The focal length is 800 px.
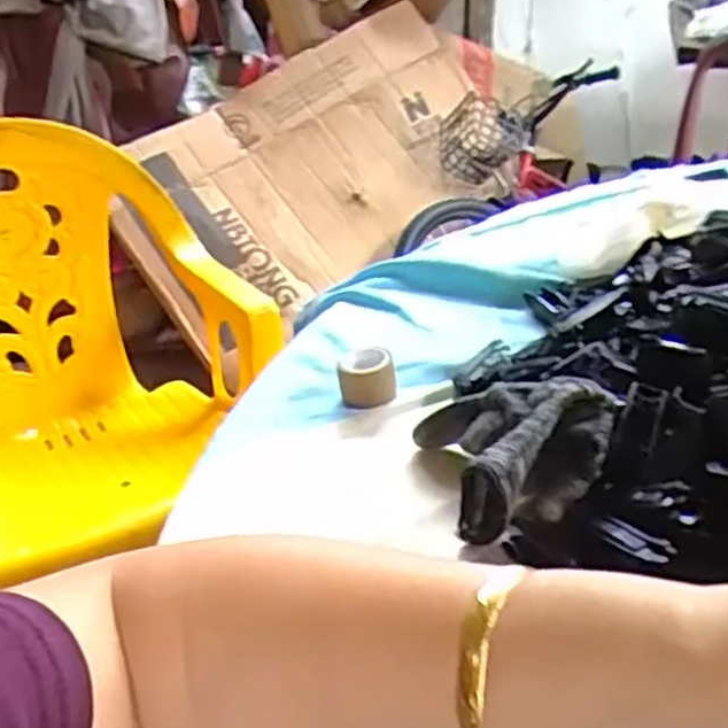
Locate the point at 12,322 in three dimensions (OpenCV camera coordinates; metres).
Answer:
(-0.596, -0.071, 1.363)

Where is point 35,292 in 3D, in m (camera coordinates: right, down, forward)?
(-0.565, -0.123, 1.385)

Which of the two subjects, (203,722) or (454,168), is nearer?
(203,722)

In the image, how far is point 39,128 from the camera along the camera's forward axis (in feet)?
4.550

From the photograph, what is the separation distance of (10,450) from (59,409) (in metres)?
0.103

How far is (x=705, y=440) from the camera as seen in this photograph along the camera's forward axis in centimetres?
34.6

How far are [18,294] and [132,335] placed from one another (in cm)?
136.9

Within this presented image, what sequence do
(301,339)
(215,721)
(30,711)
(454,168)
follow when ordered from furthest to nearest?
(454,168) > (301,339) > (215,721) > (30,711)

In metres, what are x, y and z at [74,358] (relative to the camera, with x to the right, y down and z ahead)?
(-0.512, -0.009, 1.419)

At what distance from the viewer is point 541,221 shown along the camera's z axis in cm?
74.4

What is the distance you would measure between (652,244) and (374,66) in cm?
199.4

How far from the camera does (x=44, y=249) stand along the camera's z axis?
4.485ft

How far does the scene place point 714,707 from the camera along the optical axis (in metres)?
0.175

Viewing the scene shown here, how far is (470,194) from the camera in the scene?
7.618 feet

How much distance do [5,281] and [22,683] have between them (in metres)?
1.269

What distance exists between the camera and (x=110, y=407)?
4.543 feet

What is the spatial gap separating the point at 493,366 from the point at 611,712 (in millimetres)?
306

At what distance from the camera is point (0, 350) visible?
1.368 meters

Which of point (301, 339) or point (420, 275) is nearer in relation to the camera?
point (301, 339)

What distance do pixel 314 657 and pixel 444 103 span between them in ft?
8.855

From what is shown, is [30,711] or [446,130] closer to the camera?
[30,711]

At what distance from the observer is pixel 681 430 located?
35.8 cm

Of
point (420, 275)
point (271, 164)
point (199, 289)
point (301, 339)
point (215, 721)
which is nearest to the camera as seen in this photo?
point (215, 721)
